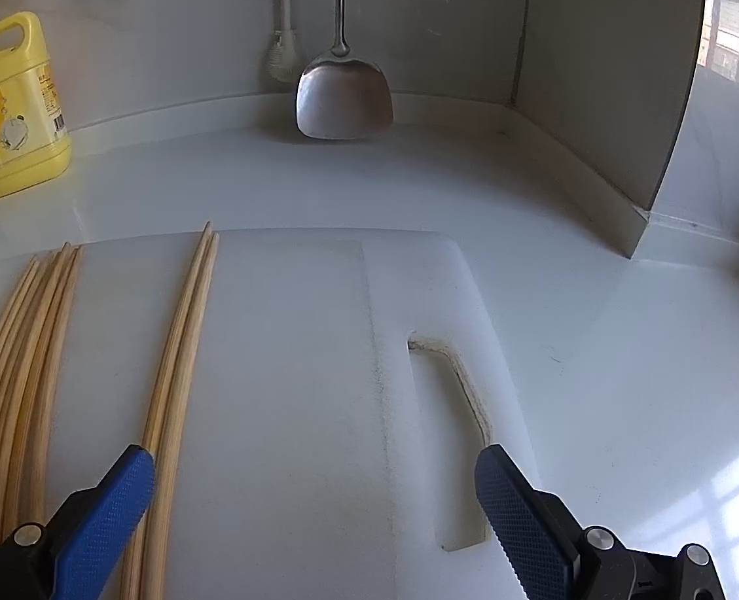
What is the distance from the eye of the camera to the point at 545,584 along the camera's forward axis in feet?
0.20

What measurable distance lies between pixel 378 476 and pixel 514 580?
0.06m

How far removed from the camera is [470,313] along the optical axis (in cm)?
20.3

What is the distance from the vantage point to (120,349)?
0.538 ft

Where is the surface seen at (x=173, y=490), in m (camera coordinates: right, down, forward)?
(-0.069, 0.067, 0.119)

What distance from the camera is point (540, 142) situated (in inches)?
15.95

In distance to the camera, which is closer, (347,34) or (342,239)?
(342,239)

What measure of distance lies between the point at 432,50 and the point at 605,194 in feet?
0.84

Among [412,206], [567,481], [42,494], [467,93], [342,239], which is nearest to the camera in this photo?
[42,494]

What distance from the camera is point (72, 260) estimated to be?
20.3 centimetres

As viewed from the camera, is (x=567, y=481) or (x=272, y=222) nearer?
(x=567, y=481)

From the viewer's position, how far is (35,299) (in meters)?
0.18

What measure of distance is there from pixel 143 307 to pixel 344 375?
0.367 ft

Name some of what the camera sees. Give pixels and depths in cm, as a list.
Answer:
- bare cutting board (313, 360): 17.0 cm
- metal spatula (343, 92): 35.7 cm

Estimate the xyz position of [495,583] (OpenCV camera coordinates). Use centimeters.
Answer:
(4.7, 9.3, 10.7)

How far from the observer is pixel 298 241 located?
23.6 cm

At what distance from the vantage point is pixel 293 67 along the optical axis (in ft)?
1.28

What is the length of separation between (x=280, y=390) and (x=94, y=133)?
455 mm
